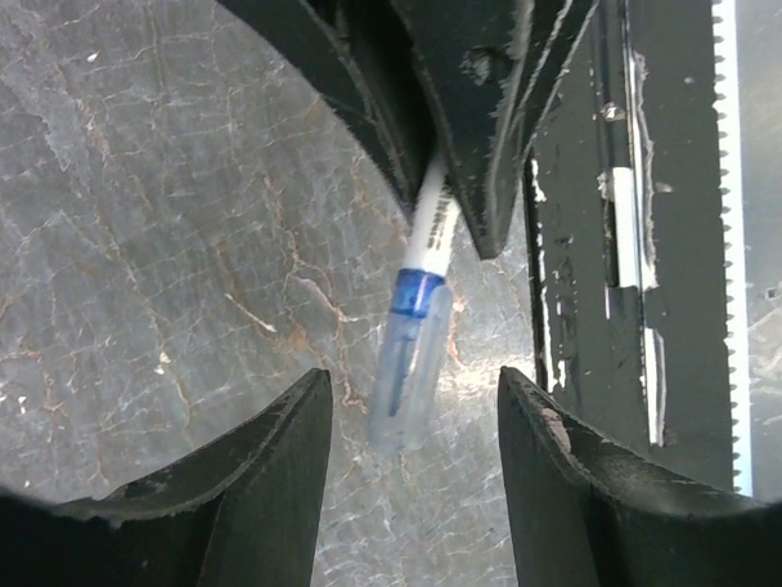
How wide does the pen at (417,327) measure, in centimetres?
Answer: 1.4 centimetres
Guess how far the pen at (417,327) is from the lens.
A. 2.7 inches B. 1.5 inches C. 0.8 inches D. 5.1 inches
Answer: D
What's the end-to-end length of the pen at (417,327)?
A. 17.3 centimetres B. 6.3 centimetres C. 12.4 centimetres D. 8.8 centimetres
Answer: B
